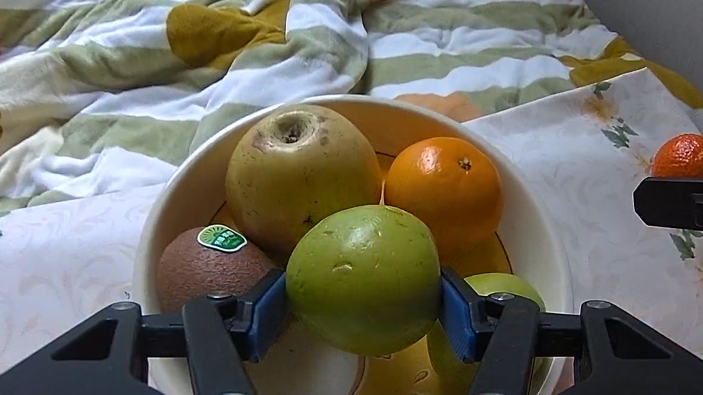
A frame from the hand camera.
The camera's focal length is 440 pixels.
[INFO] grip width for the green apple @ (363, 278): 4.6 centimeters.
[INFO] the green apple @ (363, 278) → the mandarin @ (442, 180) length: 8.6 centimeters.
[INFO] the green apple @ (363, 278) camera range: 12.0 centimeters.
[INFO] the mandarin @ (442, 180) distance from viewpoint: 19.4 centimeters.
